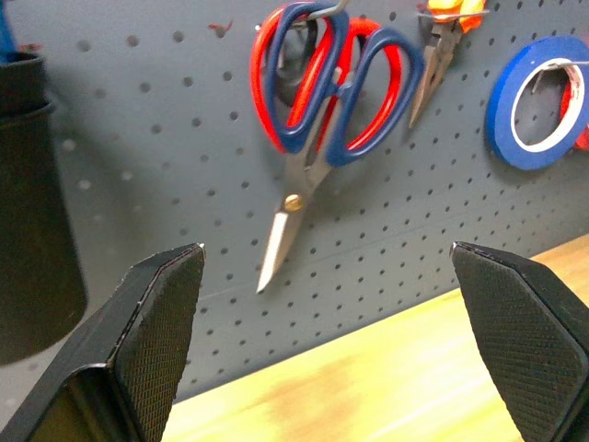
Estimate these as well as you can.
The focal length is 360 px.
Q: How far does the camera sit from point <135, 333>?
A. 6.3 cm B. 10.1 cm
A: A. 6.3 cm
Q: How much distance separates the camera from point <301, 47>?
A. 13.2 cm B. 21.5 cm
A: B. 21.5 cm
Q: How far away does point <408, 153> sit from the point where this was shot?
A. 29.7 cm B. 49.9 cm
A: A. 29.7 cm
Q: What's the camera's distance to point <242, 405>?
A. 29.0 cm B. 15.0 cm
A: A. 29.0 cm
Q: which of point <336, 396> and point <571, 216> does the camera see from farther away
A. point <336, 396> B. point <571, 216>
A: B. point <571, 216>
